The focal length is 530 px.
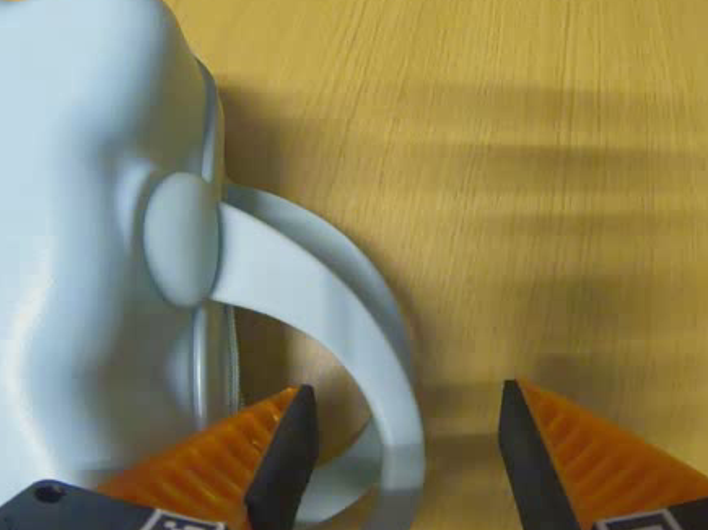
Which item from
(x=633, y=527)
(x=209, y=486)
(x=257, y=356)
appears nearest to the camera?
(x=633, y=527)

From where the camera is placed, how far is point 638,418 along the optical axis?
9.13 inches

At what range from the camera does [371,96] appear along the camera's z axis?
26.7 cm

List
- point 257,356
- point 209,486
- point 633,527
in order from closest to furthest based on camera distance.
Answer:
point 633,527 → point 209,486 → point 257,356

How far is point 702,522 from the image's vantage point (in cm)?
6.5

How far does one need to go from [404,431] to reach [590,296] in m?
0.141

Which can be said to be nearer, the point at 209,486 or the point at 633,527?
the point at 633,527

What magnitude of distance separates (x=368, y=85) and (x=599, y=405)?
228mm

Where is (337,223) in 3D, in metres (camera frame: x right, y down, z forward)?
(-0.008, -0.023, 0.254)

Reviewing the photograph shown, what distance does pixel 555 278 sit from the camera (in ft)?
0.810

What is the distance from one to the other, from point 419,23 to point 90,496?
0.990 feet

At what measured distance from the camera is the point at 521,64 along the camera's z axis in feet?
0.882

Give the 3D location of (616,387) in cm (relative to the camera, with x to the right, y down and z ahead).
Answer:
(12.9, 7.6, 23.5)

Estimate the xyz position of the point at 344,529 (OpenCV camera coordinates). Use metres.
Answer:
(-0.008, 0.139, 0.212)

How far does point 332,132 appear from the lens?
26.4 cm

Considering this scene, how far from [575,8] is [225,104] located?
0.232 meters

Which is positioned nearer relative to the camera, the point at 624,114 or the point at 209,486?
the point at 209,486

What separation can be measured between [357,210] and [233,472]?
175 mm

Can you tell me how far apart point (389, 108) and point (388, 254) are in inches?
3.55

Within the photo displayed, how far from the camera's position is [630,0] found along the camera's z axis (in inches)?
10.79

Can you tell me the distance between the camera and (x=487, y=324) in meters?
0.244

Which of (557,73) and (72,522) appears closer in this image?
(72,522)

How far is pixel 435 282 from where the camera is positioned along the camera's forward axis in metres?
0.249
